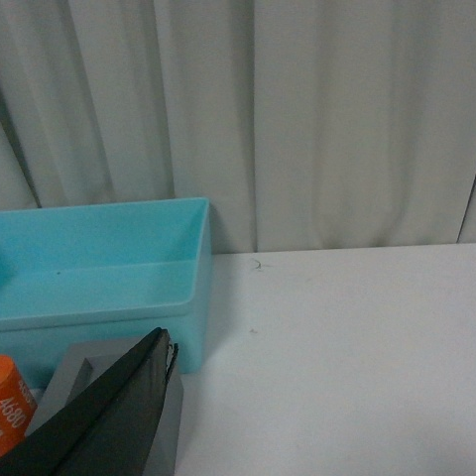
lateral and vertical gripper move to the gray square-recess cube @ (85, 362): left: 175 mm and down: 186 mm
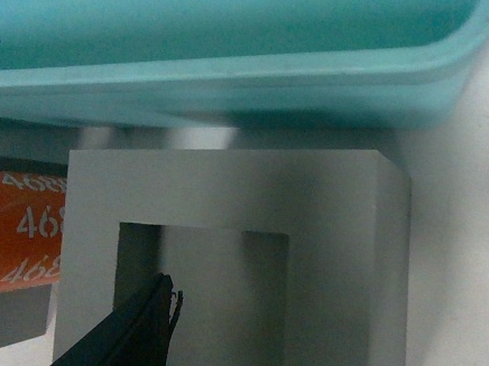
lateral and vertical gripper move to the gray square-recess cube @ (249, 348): left: 22 mm and down: 35 mm
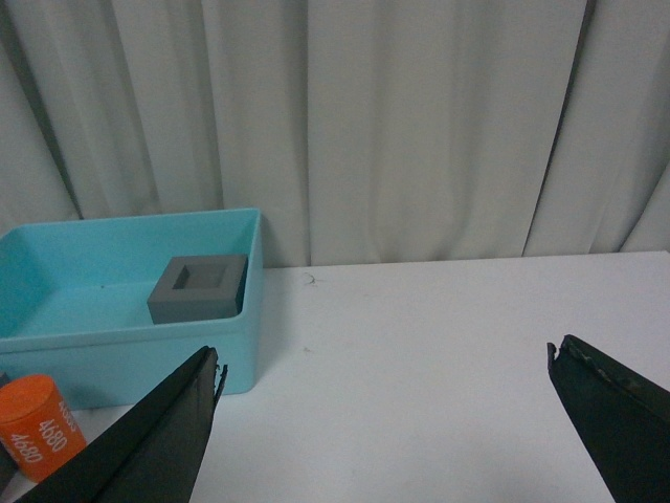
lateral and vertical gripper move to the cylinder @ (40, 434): left: 237 mm and down: 209 mm
